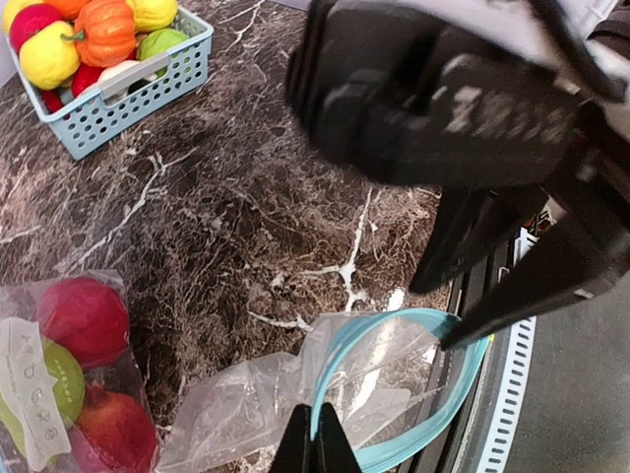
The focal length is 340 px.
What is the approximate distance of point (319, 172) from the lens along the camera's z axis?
0.359m

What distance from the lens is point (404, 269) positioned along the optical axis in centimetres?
32.9

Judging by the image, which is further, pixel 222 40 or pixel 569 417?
pixel 222 40

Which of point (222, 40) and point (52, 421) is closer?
point (52, 421)

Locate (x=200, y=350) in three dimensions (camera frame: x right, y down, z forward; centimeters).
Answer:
(-9.0, 9.5, 26.7)

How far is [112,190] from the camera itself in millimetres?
311

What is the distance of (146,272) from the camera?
0.285m

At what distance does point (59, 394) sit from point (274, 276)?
20.5 cm

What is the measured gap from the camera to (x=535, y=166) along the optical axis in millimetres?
50

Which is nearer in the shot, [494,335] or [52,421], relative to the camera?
[52,421]

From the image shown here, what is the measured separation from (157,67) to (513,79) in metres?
0.350

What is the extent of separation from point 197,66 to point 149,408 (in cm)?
36.3

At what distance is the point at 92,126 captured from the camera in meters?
0.293

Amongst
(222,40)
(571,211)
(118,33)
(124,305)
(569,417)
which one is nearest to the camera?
(571,211)

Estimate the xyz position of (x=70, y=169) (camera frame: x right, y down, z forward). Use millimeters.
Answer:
(-266, -76, 312)

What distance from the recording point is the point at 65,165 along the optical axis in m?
0.313

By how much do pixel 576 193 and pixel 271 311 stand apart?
254mm

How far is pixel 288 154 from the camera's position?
363 mm

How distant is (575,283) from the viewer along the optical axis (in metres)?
0.072

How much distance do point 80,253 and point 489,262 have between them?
440 mm

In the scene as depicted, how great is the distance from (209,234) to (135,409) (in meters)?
0.172

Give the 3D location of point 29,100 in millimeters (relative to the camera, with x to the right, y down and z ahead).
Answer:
(-398, -197, 341)

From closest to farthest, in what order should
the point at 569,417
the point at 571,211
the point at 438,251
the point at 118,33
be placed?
1. the point at 571,211
2. the point at 438,251
3. the point at 118,33
4. the point at 569,417
